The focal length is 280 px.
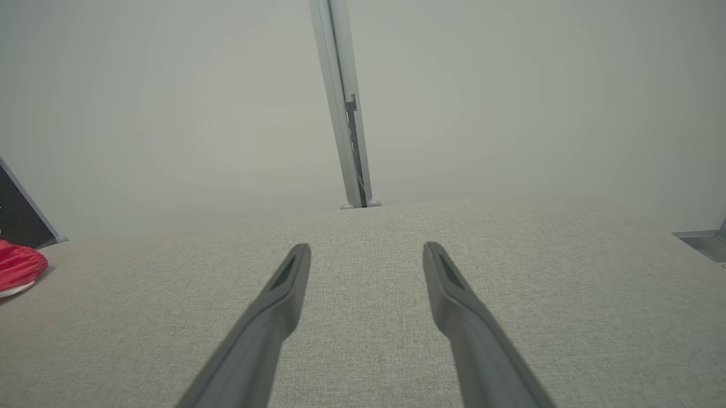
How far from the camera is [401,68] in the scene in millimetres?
587

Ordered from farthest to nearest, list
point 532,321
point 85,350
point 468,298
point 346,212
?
point 346,212 → point 85,350 → point 532,321 → point 468,298

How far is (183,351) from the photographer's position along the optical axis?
23.2 cm

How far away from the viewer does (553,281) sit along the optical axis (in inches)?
9.77

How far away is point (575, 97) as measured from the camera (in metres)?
0.581

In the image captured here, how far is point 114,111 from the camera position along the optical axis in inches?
26.15

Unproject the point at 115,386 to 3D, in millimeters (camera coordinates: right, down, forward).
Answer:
(-195, 127, 212)

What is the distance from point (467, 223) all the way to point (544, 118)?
43.7 cm

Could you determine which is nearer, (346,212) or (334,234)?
(334,234)

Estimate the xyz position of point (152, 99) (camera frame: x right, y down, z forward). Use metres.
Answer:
(-0.496, -0.300, 0.647)

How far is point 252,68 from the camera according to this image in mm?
600

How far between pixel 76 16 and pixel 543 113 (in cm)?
103.4

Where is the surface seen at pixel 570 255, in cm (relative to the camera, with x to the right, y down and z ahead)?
(20.9, 3.0, 27.6)

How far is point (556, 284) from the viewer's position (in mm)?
246

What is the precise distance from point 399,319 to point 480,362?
6.85 inches

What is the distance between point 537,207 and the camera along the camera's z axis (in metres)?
0.376

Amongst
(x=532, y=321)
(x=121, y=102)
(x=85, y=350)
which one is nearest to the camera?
(x=532, y=321)

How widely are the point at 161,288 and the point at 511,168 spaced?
723 mm

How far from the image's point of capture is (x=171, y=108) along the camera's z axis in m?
0.655

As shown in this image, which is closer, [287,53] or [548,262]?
[548,262]

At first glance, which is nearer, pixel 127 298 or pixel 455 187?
pixel 127 298

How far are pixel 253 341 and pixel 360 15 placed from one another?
0.654 meters

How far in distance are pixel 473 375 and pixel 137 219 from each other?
3.390ft
